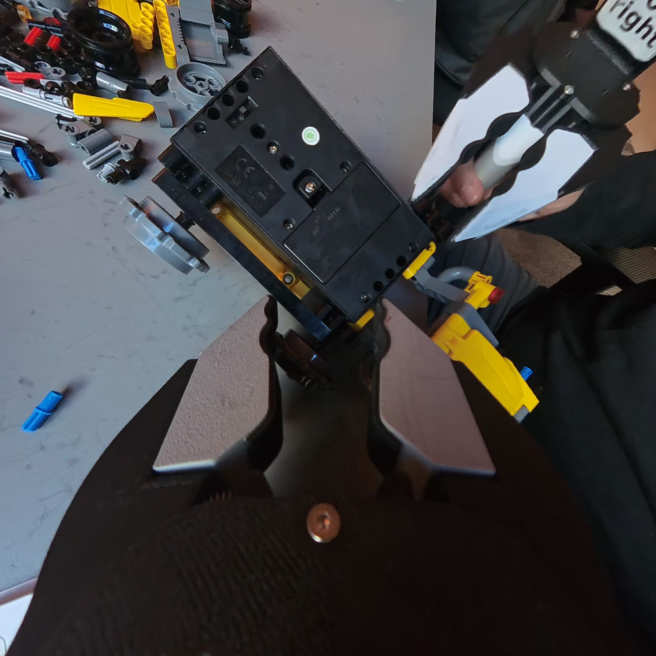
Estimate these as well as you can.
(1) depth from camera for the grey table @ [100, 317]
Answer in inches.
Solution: 5.2in.
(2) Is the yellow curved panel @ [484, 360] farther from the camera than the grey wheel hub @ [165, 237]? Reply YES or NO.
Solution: YES.
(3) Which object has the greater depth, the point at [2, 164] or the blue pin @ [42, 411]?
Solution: The point at [2, 164].
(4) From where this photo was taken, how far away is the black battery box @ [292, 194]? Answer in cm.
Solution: 11.7cm.
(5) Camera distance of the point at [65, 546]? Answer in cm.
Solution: 5.0cm.
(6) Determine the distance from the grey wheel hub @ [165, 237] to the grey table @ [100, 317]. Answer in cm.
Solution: 6.0cm.
